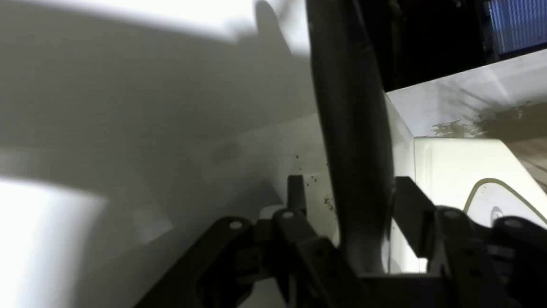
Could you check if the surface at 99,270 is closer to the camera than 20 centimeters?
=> yes
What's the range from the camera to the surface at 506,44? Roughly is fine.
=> Its depth is about 353 centimeters.
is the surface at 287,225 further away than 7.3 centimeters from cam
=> yes
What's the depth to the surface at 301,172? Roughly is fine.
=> I'd say 18 centimeters.
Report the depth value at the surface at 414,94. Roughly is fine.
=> It's roughly 74 centimeters from the lens.
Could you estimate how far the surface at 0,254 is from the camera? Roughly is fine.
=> Looks like 8 centimeters.
